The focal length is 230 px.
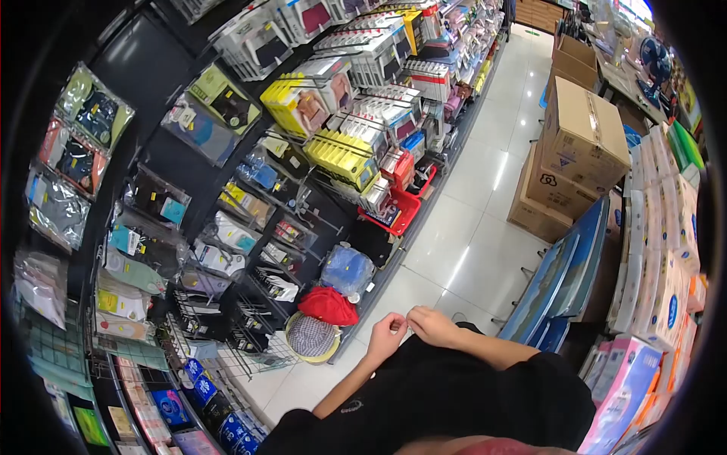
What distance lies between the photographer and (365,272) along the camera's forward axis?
131.1 centimetres

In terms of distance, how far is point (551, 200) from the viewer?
37.44 inches

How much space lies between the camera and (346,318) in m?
1.310

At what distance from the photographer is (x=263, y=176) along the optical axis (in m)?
0.710

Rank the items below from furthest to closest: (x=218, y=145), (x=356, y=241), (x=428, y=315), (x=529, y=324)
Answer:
(x=356, y=241) → (x=529, y=324) → (x=218, y=145) → (x=428, y=315)

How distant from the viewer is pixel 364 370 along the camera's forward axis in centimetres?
42.9

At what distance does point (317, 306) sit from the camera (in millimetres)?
1301

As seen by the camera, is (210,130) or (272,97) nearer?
(210,130)

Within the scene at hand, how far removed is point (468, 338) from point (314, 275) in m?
1.135

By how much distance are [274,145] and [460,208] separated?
2161mm

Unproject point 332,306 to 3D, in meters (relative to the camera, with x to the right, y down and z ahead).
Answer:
(-0.164, 0.482, 1.284)

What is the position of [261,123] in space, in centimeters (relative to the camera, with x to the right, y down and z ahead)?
(-34.6, -34.8, 71.5)

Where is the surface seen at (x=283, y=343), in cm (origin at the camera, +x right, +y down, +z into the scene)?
(-47.9, 74.5, 125.7)

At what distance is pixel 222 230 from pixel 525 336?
1.159 meters

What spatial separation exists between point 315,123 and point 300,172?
228 mm

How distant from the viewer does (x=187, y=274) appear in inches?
26.14

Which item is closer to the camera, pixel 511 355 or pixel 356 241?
pixel 511 355

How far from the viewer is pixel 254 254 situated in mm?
928

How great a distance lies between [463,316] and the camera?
4.052 ft

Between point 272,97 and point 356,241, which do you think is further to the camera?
point 356,241

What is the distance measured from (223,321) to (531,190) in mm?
1623

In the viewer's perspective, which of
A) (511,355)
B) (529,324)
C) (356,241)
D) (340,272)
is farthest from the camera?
(356,241)

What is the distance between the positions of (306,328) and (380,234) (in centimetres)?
72.8
